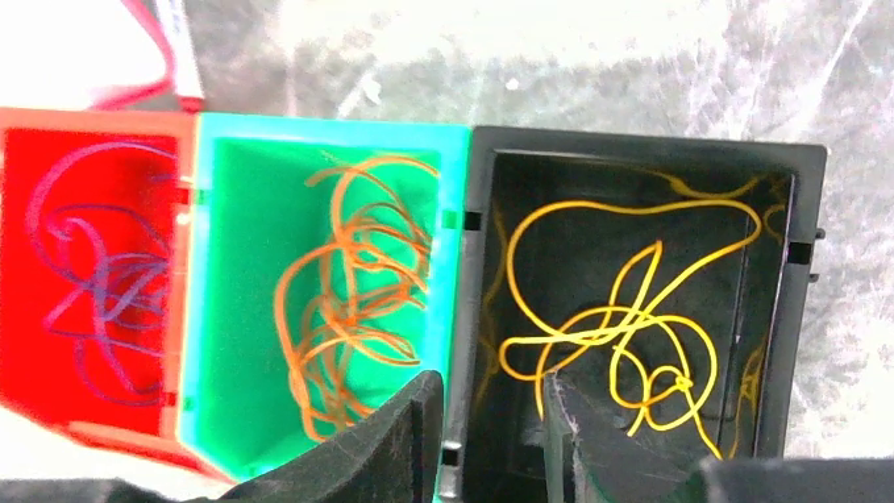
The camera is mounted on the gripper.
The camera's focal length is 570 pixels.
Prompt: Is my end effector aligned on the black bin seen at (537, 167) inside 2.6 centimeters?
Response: yes

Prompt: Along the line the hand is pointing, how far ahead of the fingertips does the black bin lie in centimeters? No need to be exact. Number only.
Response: 10

